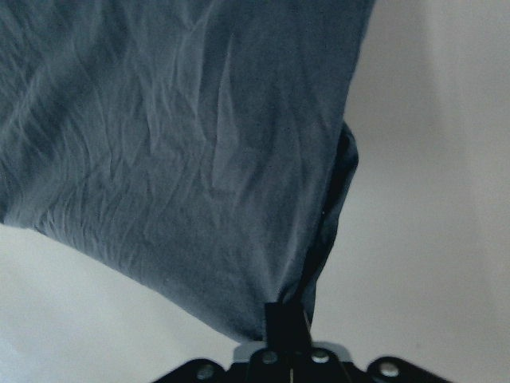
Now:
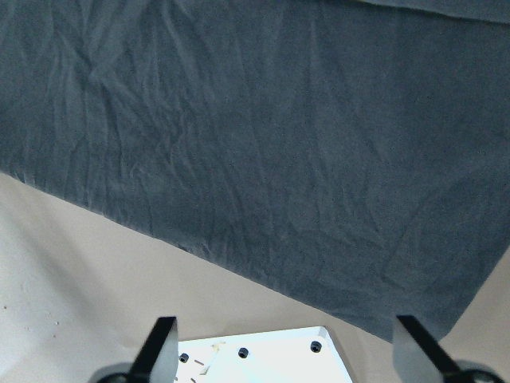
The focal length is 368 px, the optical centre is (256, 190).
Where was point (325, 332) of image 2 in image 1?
out of view
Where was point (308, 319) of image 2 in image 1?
out of view
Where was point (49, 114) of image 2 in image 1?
out of view
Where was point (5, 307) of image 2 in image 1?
out of view
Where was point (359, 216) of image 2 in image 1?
hidden
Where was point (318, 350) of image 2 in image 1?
out of view
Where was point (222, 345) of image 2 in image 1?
out of view
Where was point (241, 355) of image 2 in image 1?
out of view
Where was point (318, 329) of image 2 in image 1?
out of view
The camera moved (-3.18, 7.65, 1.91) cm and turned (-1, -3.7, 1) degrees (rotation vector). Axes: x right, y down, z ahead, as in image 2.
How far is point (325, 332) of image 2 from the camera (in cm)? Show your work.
In image 1: out of view, so can't triangulate
Depth by eye ≈ 35.7 cm
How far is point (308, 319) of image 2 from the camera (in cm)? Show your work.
In image 1: out of view, so can't triangulate
Depth by eye ≈ 36.0 cm
